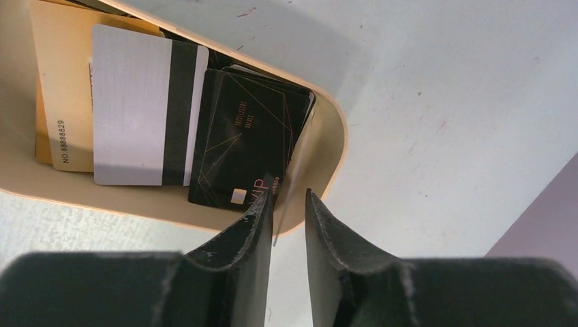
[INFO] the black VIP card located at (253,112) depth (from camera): 18 cm
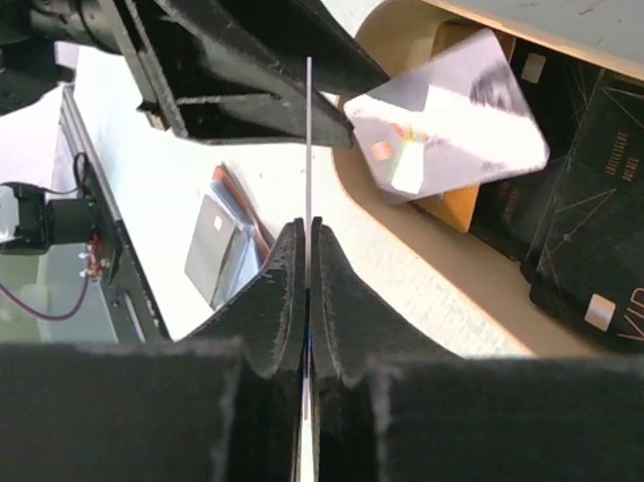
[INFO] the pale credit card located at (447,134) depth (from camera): 24 cm
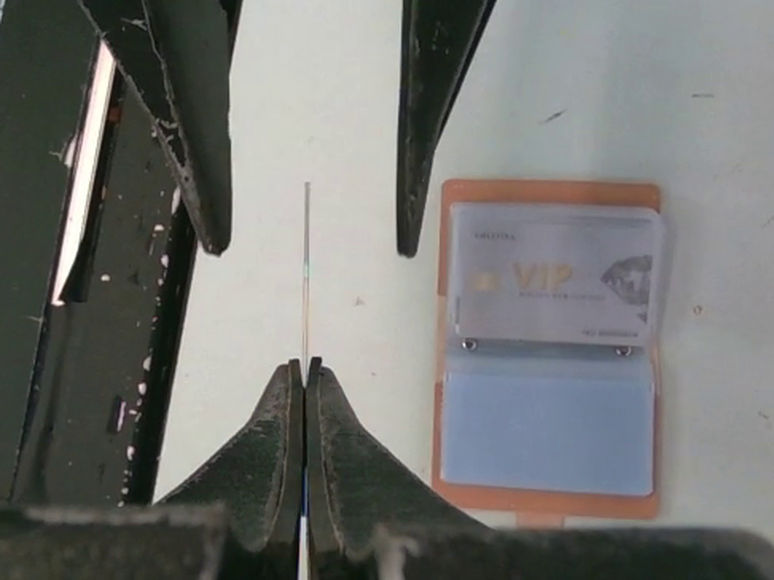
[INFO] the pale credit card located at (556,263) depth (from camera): 32 cm
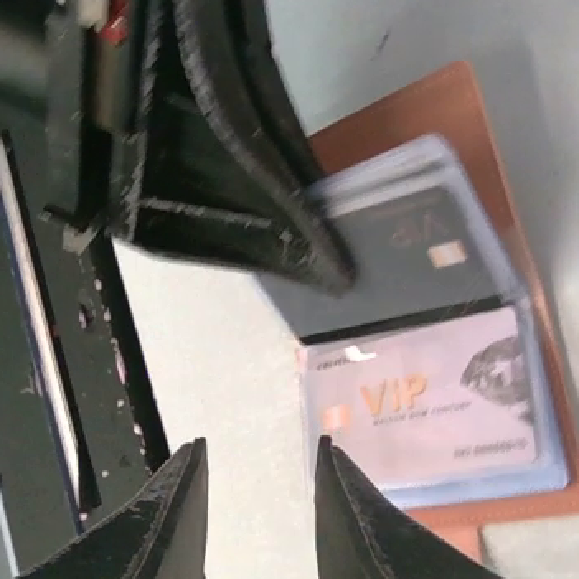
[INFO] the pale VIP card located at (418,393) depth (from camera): 26 cm
